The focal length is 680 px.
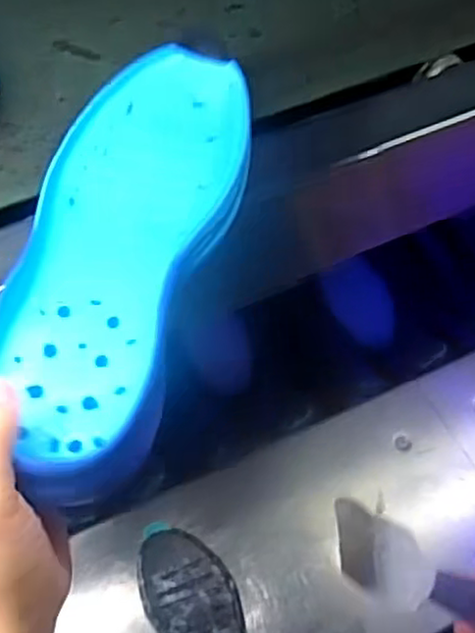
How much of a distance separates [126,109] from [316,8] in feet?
0.625

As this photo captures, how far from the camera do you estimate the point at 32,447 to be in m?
0.275

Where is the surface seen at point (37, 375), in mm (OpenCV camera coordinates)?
(-88, 26, 295)

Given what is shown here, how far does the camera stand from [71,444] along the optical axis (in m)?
0.277

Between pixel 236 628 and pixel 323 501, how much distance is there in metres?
0.158

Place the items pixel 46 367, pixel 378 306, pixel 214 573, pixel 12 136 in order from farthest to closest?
pixel 378 306 → pixel 214 573 → pixel 12 136 → pixel 46 367

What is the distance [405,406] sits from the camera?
766 millimetres

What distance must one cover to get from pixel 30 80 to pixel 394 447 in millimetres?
515

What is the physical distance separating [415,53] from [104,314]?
287 millimetres

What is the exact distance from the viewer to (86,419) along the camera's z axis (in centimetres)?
28.5

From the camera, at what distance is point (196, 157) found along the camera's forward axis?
1.206 feet

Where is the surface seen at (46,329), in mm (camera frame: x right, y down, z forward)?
(-87, 6, 306)

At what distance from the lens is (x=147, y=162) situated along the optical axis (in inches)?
14.44

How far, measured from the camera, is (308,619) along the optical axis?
2.064 feet

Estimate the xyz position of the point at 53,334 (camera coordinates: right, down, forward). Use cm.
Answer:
(-8.3, 0.8, 30.5)

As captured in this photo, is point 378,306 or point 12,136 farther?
point 378,306

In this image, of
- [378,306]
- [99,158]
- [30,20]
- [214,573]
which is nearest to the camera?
[99,158]

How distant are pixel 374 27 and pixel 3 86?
0.248 m

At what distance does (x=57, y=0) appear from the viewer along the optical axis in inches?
19.12

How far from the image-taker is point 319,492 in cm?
71.2

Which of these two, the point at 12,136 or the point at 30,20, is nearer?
the point at 12,136

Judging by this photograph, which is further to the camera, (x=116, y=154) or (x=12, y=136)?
(x=12, y=136)
